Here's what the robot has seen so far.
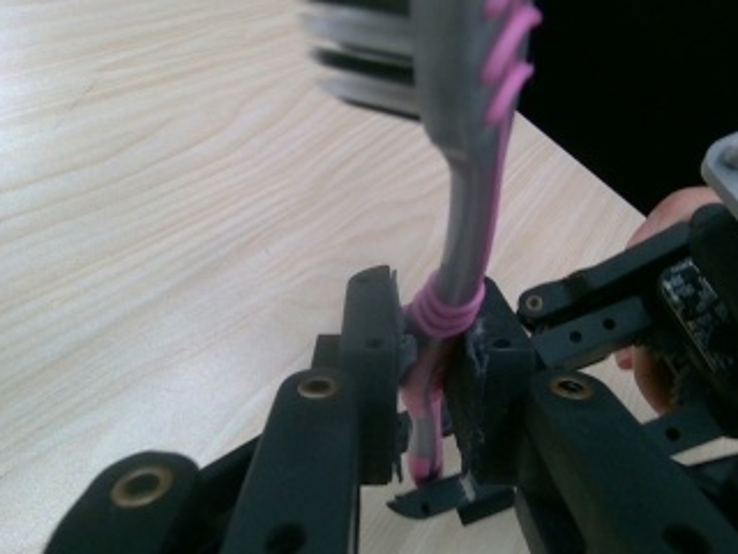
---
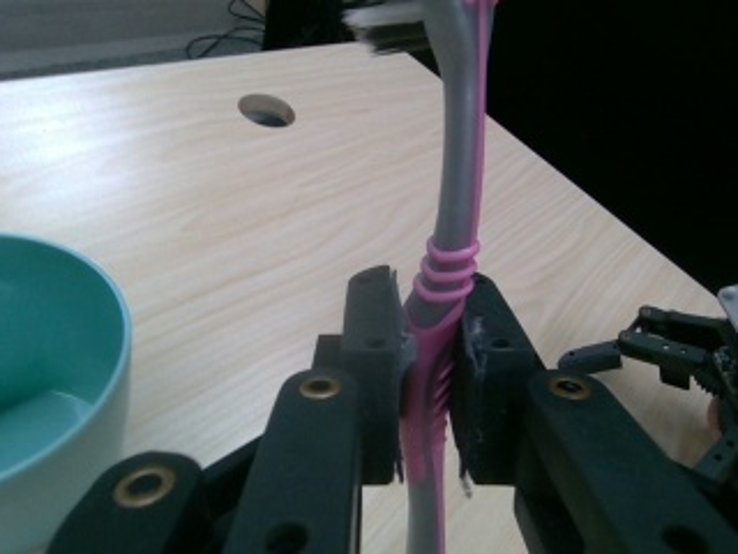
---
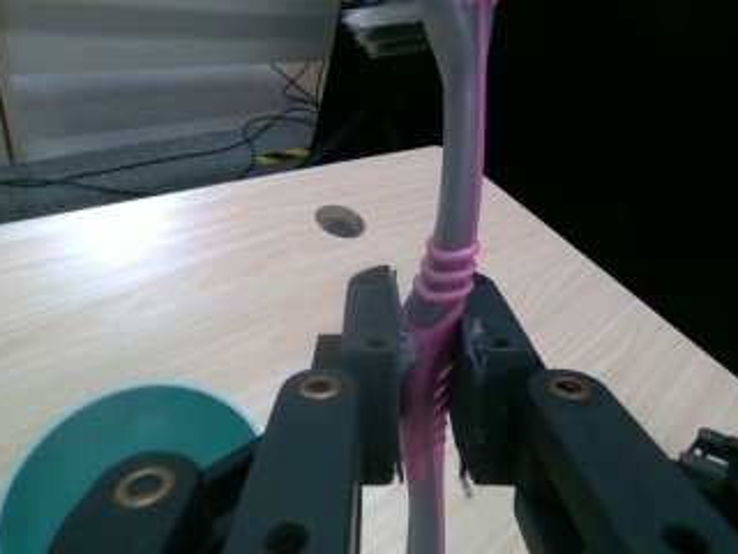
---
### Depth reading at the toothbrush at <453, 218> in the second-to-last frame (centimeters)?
I'd estimate 8.1 centimeters.

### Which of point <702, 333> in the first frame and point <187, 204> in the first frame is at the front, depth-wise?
The nearer one is point <702, 333> in the first frame.

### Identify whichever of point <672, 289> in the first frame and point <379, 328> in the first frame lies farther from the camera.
Point <672, 289> in the first frame is the farther one.

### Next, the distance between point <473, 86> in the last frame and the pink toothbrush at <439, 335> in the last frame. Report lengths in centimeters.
That's roughly 4.2 centimeters.

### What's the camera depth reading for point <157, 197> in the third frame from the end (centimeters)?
Around 24.2 centimeters.

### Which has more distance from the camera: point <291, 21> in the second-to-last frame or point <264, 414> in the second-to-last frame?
I'd go with point <291, 21> in the second-to-last frame.

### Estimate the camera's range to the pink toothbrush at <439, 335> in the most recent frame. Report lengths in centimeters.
Its depth is about 8.9 centimeters.

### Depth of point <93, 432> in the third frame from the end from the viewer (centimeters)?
I'd estimate 17.4 centimeters.

